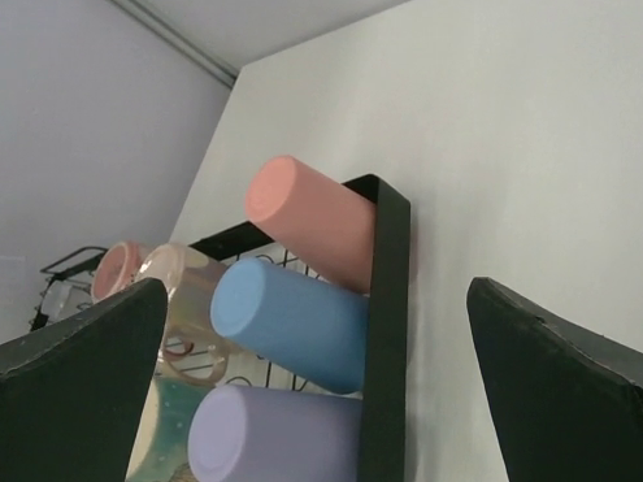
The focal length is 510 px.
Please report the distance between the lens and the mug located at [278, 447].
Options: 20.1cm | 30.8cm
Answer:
30.8cm
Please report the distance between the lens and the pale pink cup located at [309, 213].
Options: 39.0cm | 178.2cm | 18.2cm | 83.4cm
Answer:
39.0cm
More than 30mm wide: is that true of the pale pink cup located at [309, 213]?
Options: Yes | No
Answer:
Yes
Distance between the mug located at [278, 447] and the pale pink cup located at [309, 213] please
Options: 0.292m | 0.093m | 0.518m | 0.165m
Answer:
0.165m
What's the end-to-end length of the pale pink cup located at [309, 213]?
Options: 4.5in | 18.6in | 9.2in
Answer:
4.5in
